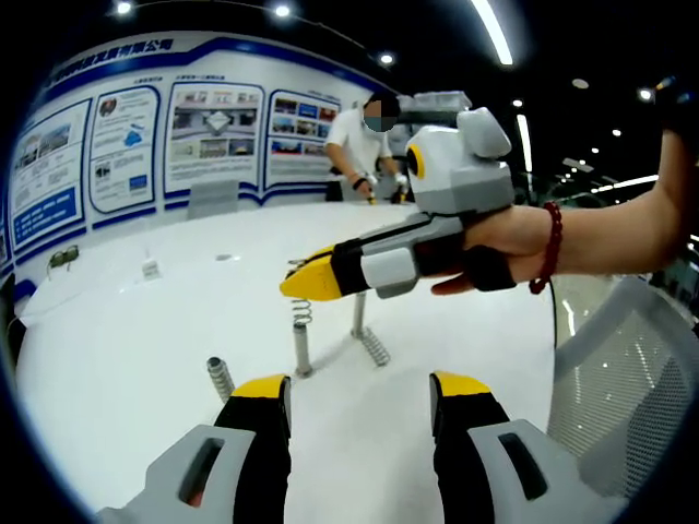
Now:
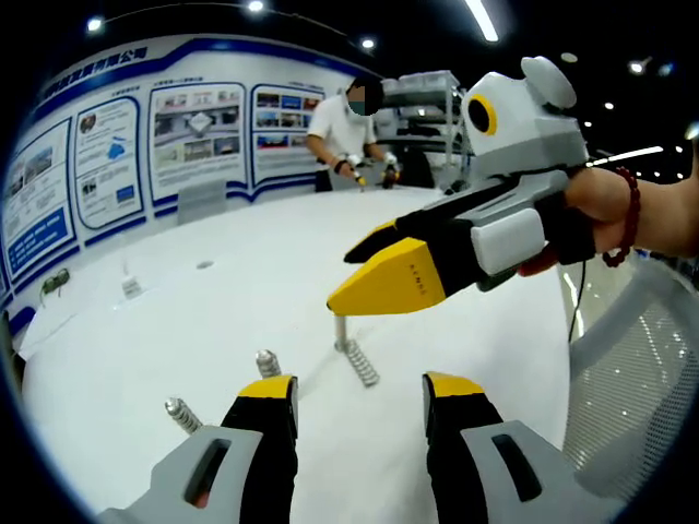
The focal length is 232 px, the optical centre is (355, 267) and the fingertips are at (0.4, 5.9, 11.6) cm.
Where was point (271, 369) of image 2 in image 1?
[303, 340]
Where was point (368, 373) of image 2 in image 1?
[380, 354]
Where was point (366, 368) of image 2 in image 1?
[378, 350]
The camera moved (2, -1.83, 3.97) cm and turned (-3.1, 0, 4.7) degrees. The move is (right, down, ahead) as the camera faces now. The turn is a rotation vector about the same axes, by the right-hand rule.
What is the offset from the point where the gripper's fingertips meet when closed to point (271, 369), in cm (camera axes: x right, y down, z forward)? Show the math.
Same point in image 1: (303, 340)
Lens distortion: too large to triangulate
Depth ≈ 14.4 cm
Right of the camera ≈ -5.9 cm
Down from the camera ≈ 7.2 cm
From the fingertips = (right, down, depth) - fingertips = (-5.9, 7.2, 14.4) - (0.4, 5.9, 11.6) = (-6.3, 1.3, 2.8) cm
Between the fingers? no
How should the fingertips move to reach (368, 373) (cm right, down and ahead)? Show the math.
Same point in image 1: (380, 354)
Lens distortion: too large to triangulate
Depth ≈ 19.1 cm
Right of the camera ≈ 1.1 cm
Down from the camera ≈ 9.4 cm
From the fingertips = (right, down, depth) - fingertips = (1.1, 9.4, 19.1) - (0.4, 5.9, 11.6) = (0.7, 3.5, 7.5) cm
Between the fingers? no
